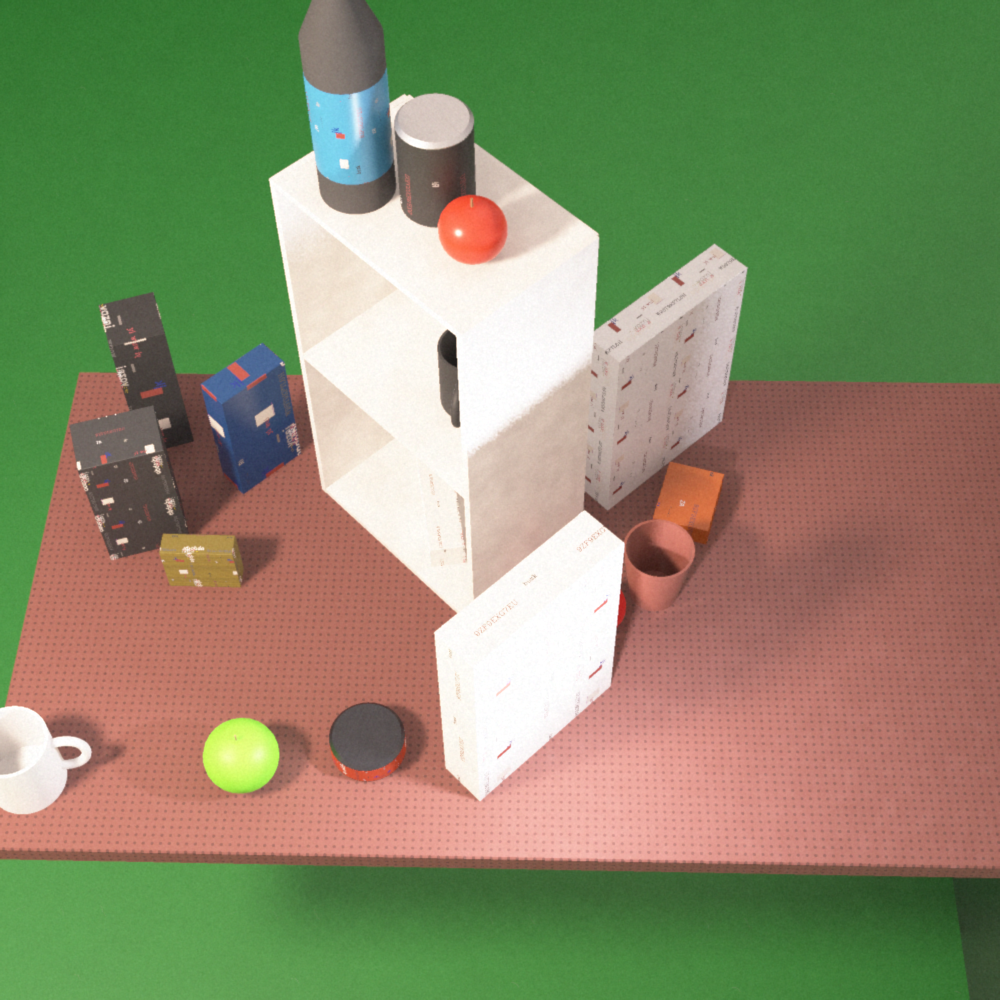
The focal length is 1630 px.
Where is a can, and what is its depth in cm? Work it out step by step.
Location: (434, 155)
Opposite edges: (432, 94), (438, 222)
Apparent size = √((438 − 432)² + (222 − 94)²) = 128 px
Actual size ≈ 11.9 cm
Distance from the camera = focal length × actual size ÷ apparent size = 1630 × 11.9 ÷ 128 = 151.5 cm
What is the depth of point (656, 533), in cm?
191.9
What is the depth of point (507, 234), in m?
1.529
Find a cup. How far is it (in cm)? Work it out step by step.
Location: (657, 558)
Opposite edges: (654, 520), (667, 607)
Apparent size = √((667 − 654)² + (607 − 520)²) = 88 px
Actual size ≈ 10.5 cm
Distance from the camera = focal length × actual size ÷ apparent size = 1630 × 10.5 ÷ 88 = 194.5 cm
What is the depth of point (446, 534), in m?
1.952
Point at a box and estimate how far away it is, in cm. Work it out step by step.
Location: (529, 654)
Opposite edges: (443, 728), (620, 572)
Apparent size = √((620 − 443)² + (728 − 572)²) = 236 px
Actual size ≈ 25.2 cm
Distance from the camera = focal length × actual size ÷ apparent size = 1630 × 25.2 ÷ 236 = 174.1 cm
